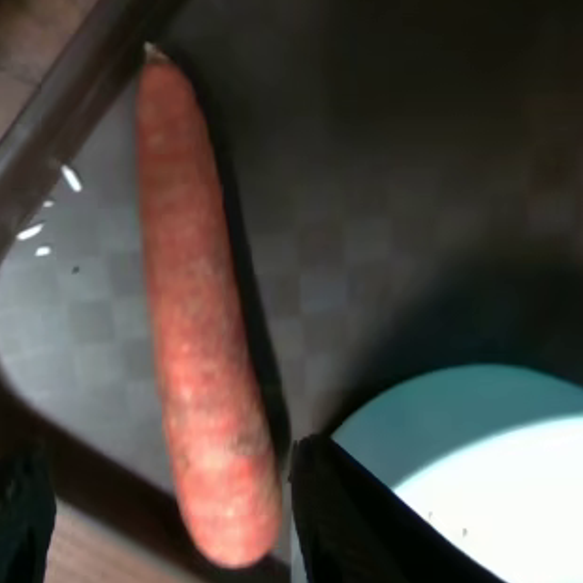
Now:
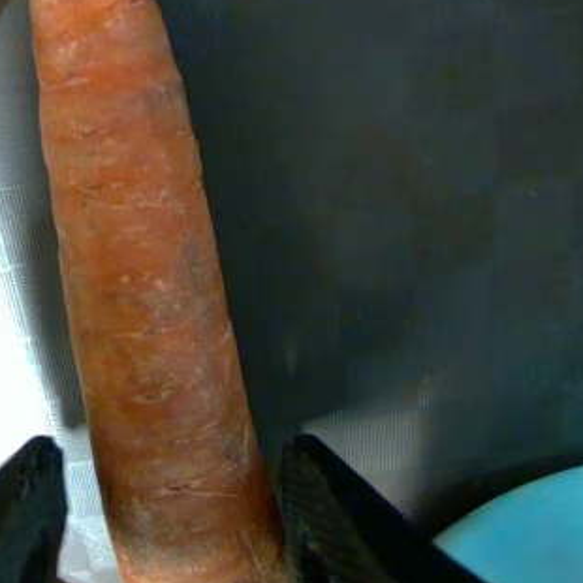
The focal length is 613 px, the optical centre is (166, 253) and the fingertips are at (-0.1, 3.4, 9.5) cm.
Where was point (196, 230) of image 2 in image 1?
[220, 234]
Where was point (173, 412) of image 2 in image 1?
[206, 333]
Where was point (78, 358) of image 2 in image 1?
[149, 304]
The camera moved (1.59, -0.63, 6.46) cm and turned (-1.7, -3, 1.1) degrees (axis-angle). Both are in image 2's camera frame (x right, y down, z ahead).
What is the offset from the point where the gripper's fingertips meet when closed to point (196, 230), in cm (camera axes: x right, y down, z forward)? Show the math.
Match in image 1: (220, 234)
Lens distortion: small
Corrected for the turn = (220, 234) rotated by (1.7, 3, -1.1) degrees = (252, 214)
Parallax in x = 252 - 196 = 56 px
Pixels from centre = 252 - 166 = 86 px
Depth = (focal length * move right - pixels from centre * move ahead) / parallax = (613 * 1.59 - 86 * 6.46) / 56 = (974.67 - 555.56) / 56 = 419.11 / 56 = 7.5 cm
Right of the camera = (x - centre x) * depth / focal length = (196 - 166) * 7.5 / 613 = 0.4 cm
Down from the camera = (y - centre y) * depth / focal length = (230 - 253) * 7.5 / 613 = -0.3 cm
From the fingertips = (right, down, depth) - fingertips = (0.4, -0.3, 7.5) - (-0.1, 3.4, 9.5) = (0.5, -3.7, -2.0) cm
Would closing now pinch that exact spot? no
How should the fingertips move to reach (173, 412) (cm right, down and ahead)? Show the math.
Match in image 1: (206, 333)
Lens distortion: small
Corrected for the turn = (206, 333) rotated by (1.7, 3, -1.1) degrees = (240, 314)
Parallax in y = 314 - 412 = -98 px
Pixels from centre = 314 - 253 = 61 px
Depth = (focal length * move down - pixels from centre * move ahead) / parallax = (613 * (-0.63) - 61 * 6.46) / (-98) = (-386.19 - 394.06) / (-98) = -780.25 / (-98) = 8.0 cm
Right of the camera = (x - centre x) * depth / focal length = (173 - 166) * 8.0 / 613 = 0.1 cm
Down from the camera = (y - centre y) * depth / focal length = (412 - 253) * 8.0 / 613 = 2.1 cm
From the fingertips = (right, down, depth) - fingertips = (0.1, 2.1, 8.0) - (-0.1, 3.4, 9.5) = (0.2, -1.3, -1.5) cm
Would closing now pinch that exact spot? no
